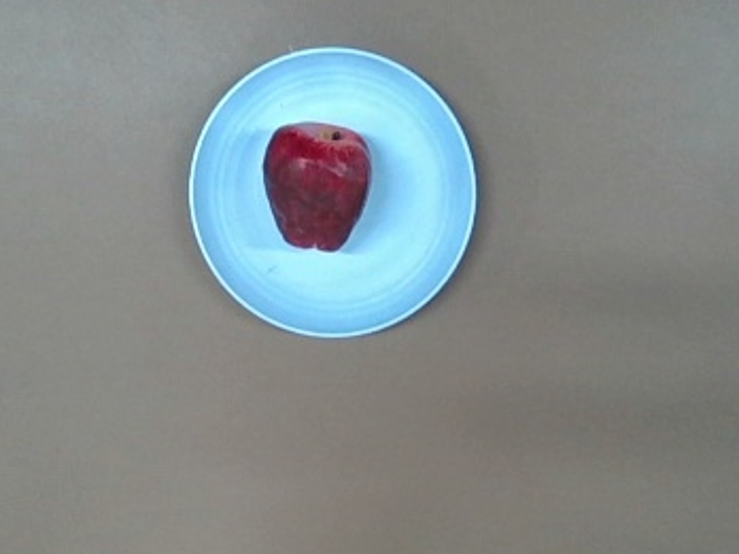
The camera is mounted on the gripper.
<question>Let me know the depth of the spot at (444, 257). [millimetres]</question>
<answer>I'd say 587 mm.</answer>
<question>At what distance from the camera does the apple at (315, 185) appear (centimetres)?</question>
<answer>The camera is 51.5 cm from the apple at (315, 185).</answer>
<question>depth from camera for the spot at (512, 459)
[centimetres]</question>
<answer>Roughly 62.3 cm.</answer>
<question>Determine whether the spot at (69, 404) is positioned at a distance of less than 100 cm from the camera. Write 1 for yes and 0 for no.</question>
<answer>1</answer>
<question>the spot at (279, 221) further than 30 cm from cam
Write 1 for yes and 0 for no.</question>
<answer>1</answer>
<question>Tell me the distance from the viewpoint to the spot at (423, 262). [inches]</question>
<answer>23.3 in, roughly.</answer>
